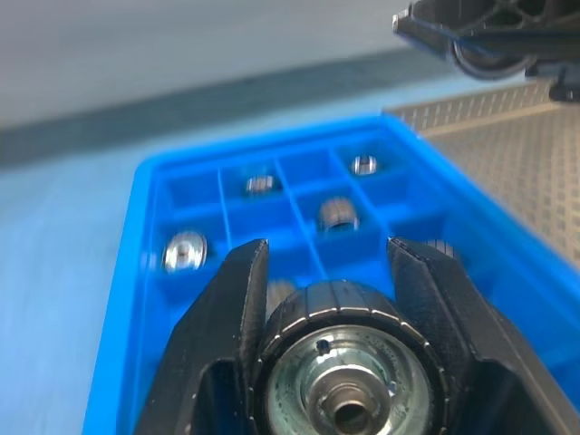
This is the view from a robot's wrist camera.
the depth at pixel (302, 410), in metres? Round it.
Approximately 0.06 m.
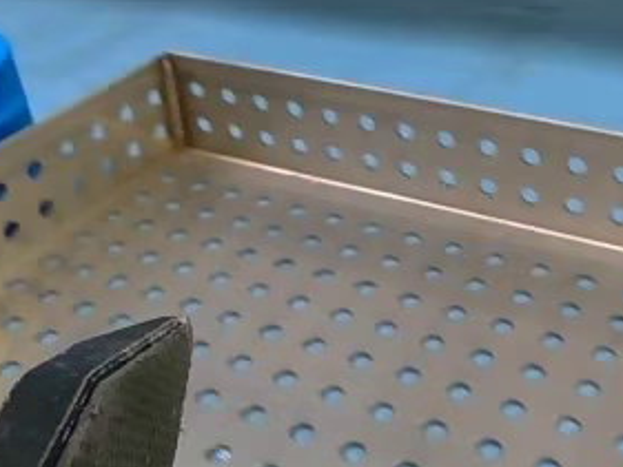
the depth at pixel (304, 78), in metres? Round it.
Approximately 0.32 m.
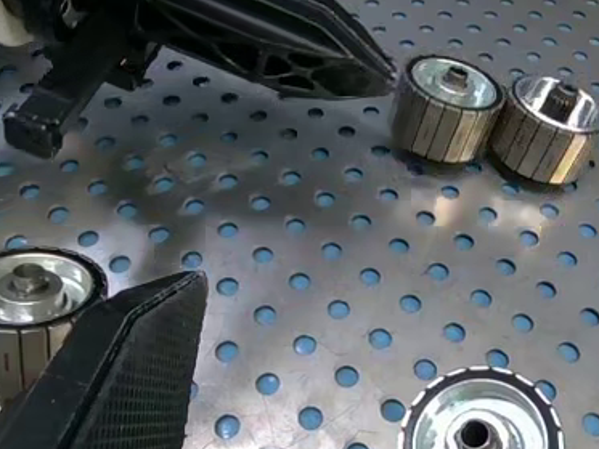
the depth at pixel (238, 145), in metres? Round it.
Approximately 0.24 m.
